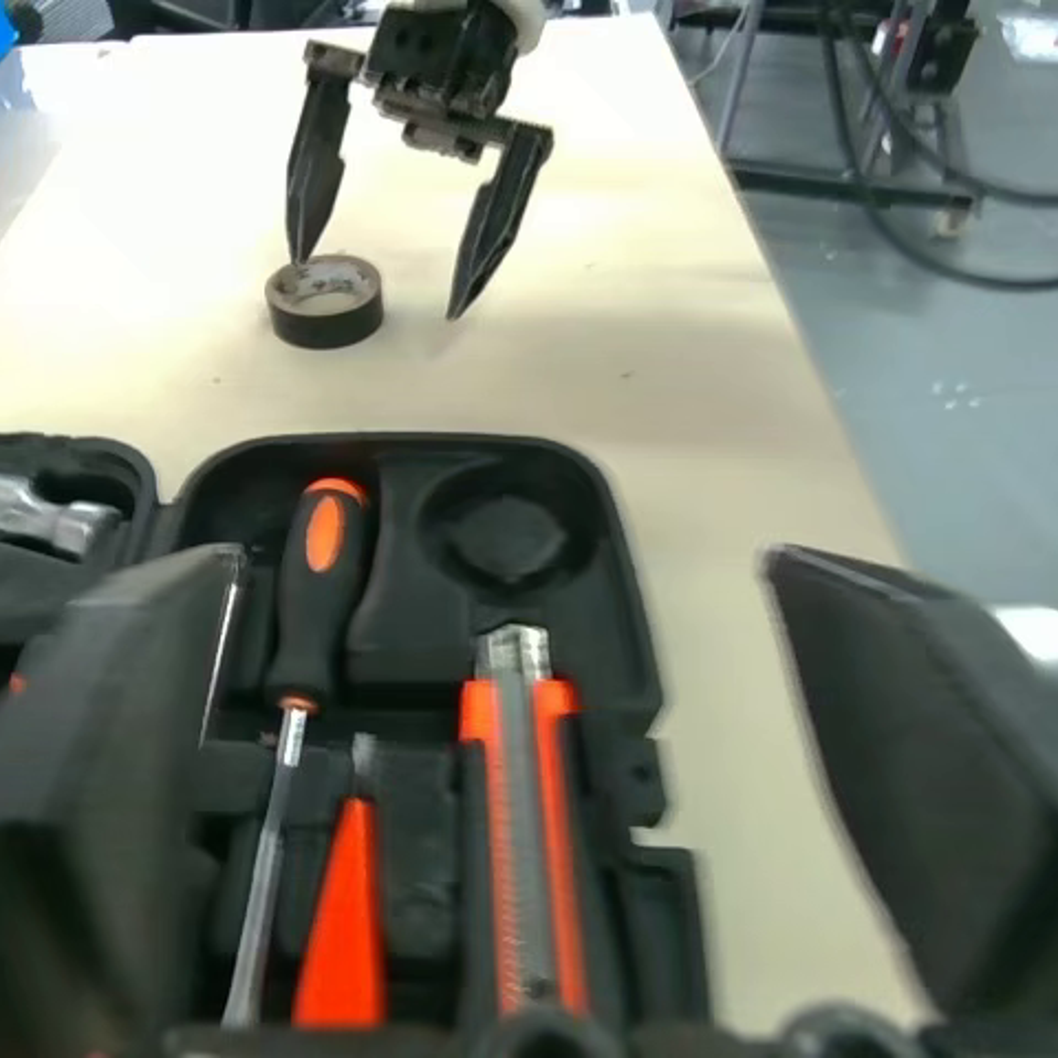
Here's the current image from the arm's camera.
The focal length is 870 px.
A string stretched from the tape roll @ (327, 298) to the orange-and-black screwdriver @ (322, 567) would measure 6.7 inches.
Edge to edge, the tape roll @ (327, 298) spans 2.0 inches.
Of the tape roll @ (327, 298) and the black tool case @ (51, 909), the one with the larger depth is the tape roll.
